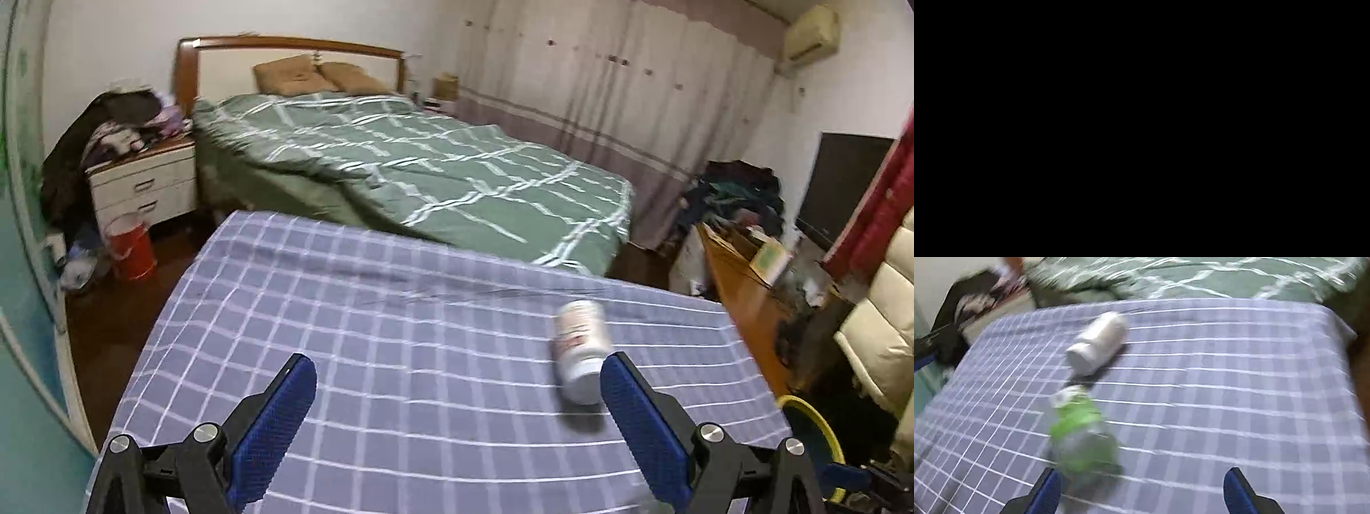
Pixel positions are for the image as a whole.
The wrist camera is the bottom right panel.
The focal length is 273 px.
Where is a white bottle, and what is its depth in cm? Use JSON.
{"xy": [1098, 342], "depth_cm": 30.5}
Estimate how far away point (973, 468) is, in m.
0.249
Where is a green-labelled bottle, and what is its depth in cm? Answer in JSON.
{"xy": [1082, 432], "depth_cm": 19.1}
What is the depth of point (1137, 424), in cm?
25.0
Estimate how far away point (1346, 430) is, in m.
0.187
